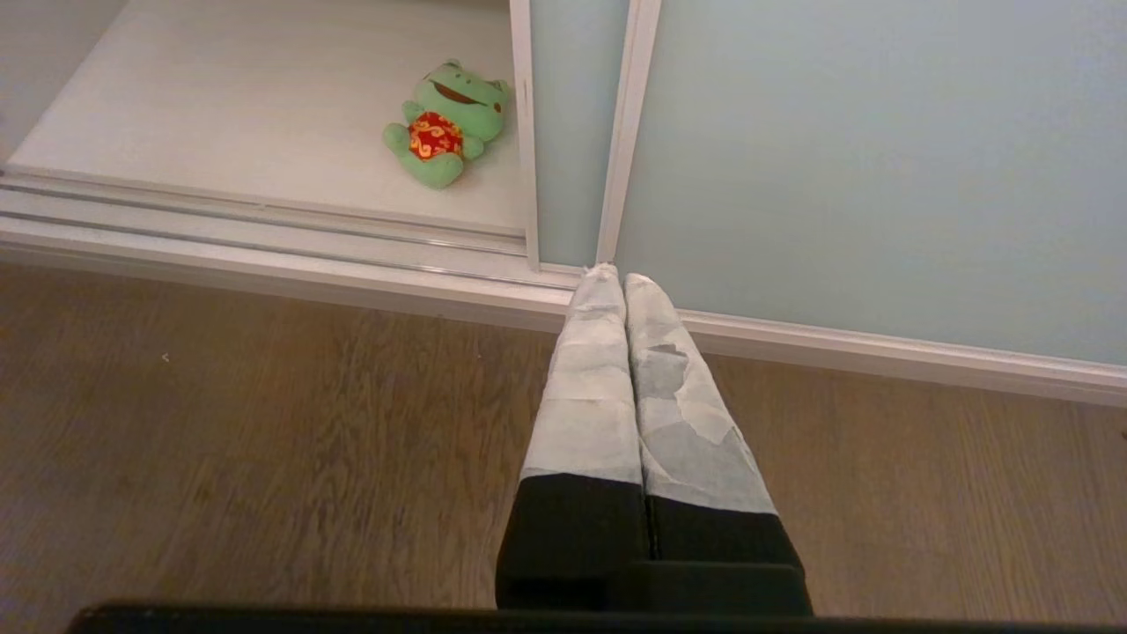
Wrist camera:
Query: Please say whether the frog is narrow enough for gripper fingers that open to 0.4 metres.
(1) No
(2) Yes
Result: 2
Query: Which way does the thin vertical frame strip need to move relative to the camera to reach the frog, farther or closer?
(1) closer
(2) farther
Result: 2
